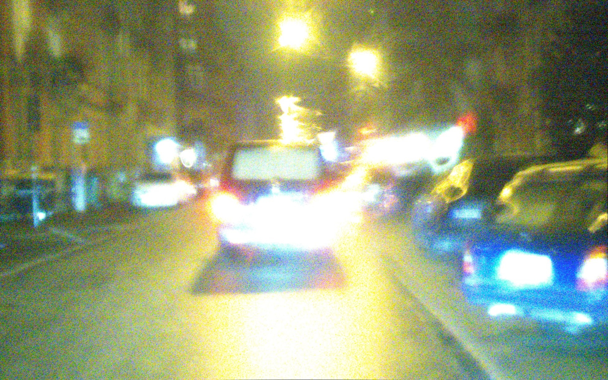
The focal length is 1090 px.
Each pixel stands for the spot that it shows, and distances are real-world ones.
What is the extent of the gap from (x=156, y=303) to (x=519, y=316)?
4618 mm

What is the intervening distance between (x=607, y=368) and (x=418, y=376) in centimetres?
142

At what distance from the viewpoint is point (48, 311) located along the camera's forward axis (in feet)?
37.3

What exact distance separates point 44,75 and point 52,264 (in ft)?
58.5

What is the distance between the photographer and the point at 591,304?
8222 mm

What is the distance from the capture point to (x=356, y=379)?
7.93 m

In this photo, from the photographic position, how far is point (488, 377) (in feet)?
26.4

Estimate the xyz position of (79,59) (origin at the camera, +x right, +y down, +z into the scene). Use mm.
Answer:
(-7428, -4224, 36260)

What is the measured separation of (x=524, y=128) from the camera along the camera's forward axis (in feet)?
190

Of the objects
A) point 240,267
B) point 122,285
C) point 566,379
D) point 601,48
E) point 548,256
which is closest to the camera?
point 566,379

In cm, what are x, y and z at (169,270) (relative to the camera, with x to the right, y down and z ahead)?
(-193, 123, 1584)

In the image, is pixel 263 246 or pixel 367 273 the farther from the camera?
pixel 263 246

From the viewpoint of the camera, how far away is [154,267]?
16103 millimetres

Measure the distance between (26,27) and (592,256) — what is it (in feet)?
88.9

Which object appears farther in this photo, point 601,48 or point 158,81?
point 158,81

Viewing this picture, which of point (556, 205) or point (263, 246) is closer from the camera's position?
point (556, 205)

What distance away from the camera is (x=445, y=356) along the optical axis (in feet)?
28.5

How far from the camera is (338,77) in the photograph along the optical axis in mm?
64688

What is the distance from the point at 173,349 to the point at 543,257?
10.1ft

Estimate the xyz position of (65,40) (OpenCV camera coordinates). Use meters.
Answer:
(-8.30, -5.07, 38.11)

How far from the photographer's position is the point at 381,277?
15.3 meters

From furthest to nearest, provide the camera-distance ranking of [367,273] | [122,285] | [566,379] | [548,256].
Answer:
[367,273] > [122,285] > [548,256] > [566,379]

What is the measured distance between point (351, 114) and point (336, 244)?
48.4 meters
